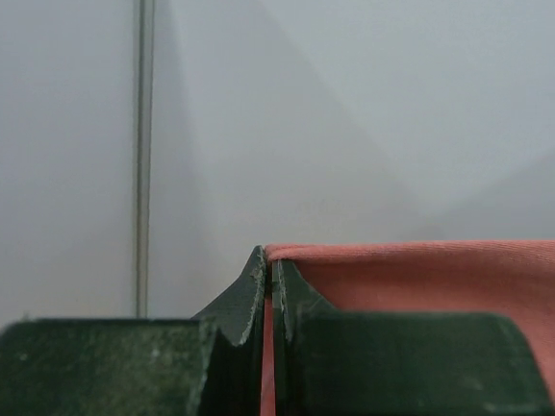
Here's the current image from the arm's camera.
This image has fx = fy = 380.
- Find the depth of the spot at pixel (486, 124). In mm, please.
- About 762 millimetres.
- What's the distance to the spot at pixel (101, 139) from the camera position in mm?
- About 632 millimetres.
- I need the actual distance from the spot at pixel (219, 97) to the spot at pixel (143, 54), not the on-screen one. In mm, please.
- About 161 millimetres.
